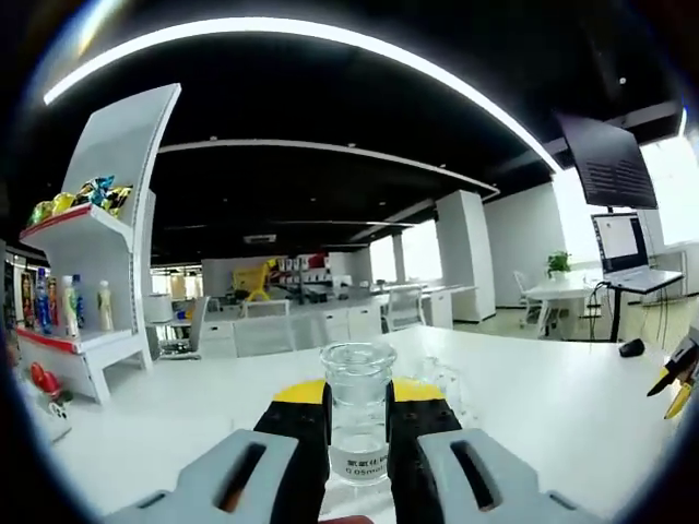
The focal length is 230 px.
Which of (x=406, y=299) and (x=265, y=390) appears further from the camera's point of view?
(x=406, y=299)

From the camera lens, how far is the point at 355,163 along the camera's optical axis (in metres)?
3.21

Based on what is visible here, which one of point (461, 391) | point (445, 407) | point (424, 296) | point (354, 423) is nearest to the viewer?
point (445, 407)

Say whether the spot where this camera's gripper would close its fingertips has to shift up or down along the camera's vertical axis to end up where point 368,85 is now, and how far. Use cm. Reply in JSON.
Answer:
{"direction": "up", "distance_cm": 188.2}

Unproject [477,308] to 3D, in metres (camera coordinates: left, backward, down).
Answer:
(-2.208, -3.764, 0.779)

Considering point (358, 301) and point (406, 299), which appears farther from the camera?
point (358, 301)

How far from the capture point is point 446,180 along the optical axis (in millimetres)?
3888

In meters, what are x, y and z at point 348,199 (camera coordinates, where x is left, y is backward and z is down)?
(0.152, -4.372, -1.292)

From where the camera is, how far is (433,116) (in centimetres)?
229.4

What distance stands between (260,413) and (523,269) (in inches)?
205.52

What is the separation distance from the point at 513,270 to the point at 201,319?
211.01 inches

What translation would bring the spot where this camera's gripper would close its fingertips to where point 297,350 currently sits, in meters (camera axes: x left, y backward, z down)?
(0.254, -0.809, 0.319)

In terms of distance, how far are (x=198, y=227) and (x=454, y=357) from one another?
5362mm

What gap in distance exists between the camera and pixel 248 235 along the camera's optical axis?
531.0 cm

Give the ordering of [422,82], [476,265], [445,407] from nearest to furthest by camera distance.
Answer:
1. [445,407]
2. [422,82]
3. [476,265]

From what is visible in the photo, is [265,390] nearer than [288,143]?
Yes

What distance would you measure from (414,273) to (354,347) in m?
5.53

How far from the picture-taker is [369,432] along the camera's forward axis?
0.09 m

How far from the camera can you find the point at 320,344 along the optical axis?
3.429ft

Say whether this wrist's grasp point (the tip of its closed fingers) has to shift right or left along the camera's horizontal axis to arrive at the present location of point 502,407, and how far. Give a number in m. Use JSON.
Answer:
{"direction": "right", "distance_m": 0.289}

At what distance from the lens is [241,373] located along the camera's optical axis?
0.65 m

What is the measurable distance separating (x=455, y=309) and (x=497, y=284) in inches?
59.11

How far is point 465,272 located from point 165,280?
6.89 m

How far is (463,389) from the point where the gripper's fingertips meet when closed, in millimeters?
477

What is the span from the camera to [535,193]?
3.57m

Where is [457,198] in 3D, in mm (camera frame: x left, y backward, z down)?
(-1969, -4110, -1327)

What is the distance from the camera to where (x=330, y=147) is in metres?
2.62
